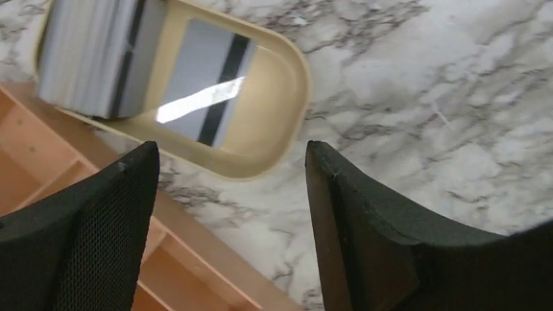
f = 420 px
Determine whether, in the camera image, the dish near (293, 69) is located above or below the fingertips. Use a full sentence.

The dish near (293, 69) appears above the fingertips in the camera image.

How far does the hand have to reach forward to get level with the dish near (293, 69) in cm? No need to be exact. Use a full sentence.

Along where the gripper points, the separation between its tips and the dish near (293, 69) is 13 cm.

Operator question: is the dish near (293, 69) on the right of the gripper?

yes

